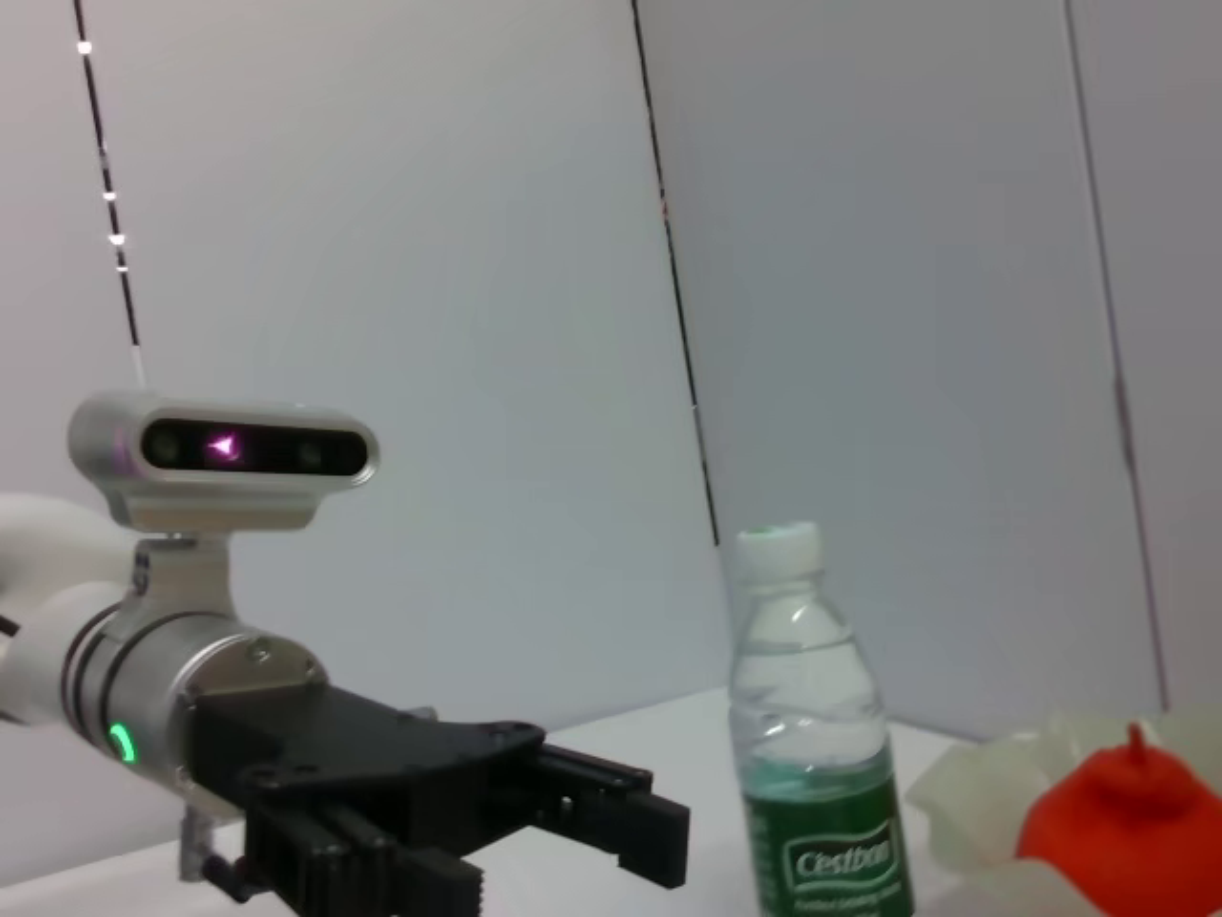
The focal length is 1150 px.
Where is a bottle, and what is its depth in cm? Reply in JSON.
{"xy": [818, 755], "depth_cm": 41.7}
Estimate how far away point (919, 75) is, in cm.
65.5
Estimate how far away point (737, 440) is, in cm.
87.8
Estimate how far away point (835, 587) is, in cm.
80.2
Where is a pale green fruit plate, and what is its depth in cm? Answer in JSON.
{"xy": [991, 788], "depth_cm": 50.4}
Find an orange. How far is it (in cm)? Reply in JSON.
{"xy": [1127, 826], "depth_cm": 42.6}
